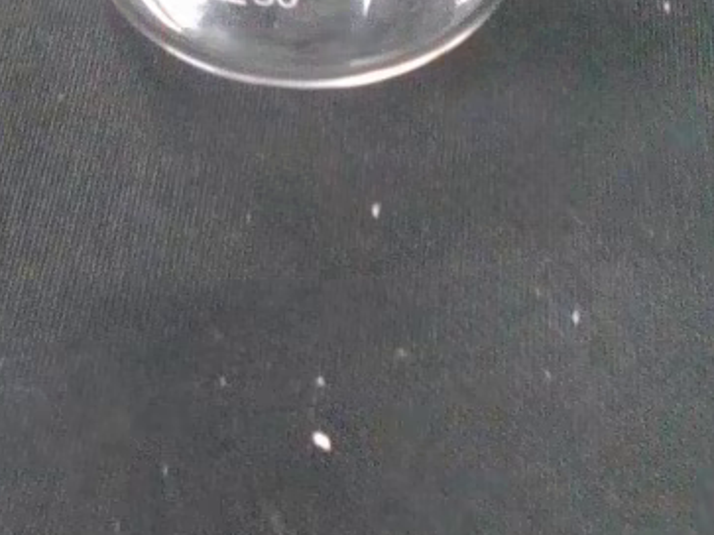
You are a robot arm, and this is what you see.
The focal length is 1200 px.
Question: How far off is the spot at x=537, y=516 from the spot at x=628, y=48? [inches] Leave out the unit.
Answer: 2.8

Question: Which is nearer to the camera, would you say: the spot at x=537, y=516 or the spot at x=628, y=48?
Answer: spot at x=537, y=516

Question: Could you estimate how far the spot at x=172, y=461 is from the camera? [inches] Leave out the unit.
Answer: 5.6

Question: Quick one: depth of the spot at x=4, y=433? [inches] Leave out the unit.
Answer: 5.7

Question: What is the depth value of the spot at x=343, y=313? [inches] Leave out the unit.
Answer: 6.1

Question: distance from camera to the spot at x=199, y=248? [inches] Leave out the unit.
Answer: 6.2

